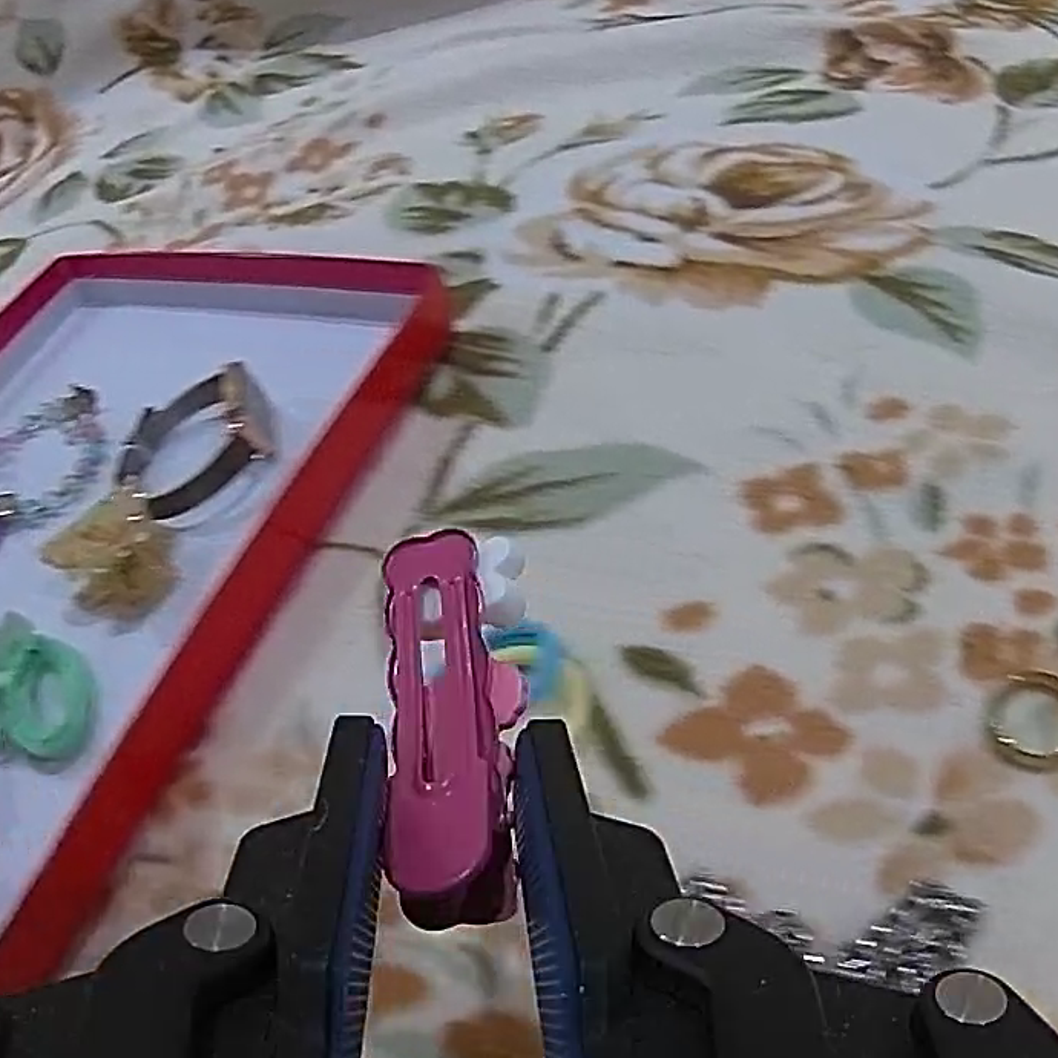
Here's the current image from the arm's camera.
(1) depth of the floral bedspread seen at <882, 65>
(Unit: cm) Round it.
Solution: 39cm
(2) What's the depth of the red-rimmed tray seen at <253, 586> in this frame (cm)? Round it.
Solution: 26cm
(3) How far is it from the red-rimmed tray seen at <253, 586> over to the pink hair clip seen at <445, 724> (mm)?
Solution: 152mm
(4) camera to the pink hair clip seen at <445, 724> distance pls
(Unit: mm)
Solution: 120mm
